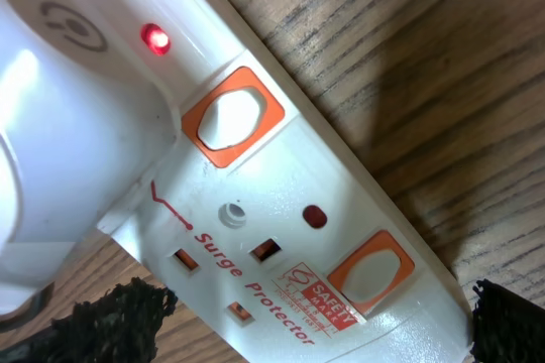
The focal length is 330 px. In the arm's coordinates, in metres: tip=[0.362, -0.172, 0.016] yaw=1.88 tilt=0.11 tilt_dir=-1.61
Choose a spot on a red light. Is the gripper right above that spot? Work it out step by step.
Red light: at (155, 38)
Going straight down, the gripper lands at: (319, 299)
Offset right in the image ≈ -0.036 m
Offset up in the image ≈ 0.070 m
Image right, in the arm's axes = (cos(yaw), sin(yaw)) = (cos(1.88), sin(1.88)) = (-0.304, 0.953)
Image up, in the arm's axes = (-sin(yaw), cos(yaw)) = (-0.953, -0.304)
Move = offset right · image right + offset up · image up = -0.036 · (-0.304, 0.953) + 0.070 · (-0.953, -0.304) = (-0.056, -0.056) m
Target = tip + move = (0.362, -0.172) + (-0.056, -0.056) = (0.306, -0.228) m
Distance to move = √((-0.056)² + (-0.056)²) = 0.079 m
Lined up (within 0.02 m)? 0.079 ≥ 0.02, so no
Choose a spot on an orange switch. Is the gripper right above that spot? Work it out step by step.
Orange switch: at (377, 266)
Going straight down, the gripper lands at: (319, 299)
Offset right in the image ≈ 0.016 m
Offset up in the image ≈ 0.014 m
Image right, in the arm's axes = (cos(yaw), sin(yaw)) = (cos(1.88), sin(1.88)) = (-0.304, 0.953)
Image up, in the arm's axes = (-sin(yaw), cos(yaw)) = (-0.953, -0.304)
Move = offset right · image right + offset up · image up = 0.016 · (-0.304, 0.953) + 0.014 · (-0.953, -0.304) = (-0.018, 0.011) m
Target = tip + move = (0.362, -0.172) + (-0.018, 0.011) = (0.344, -0.161) m
Distance to move = √((-0.018)² + 0.011²) = 0.021 m
Lined up (within 0.02 m)? 0.021 ≥ 0.02, so no
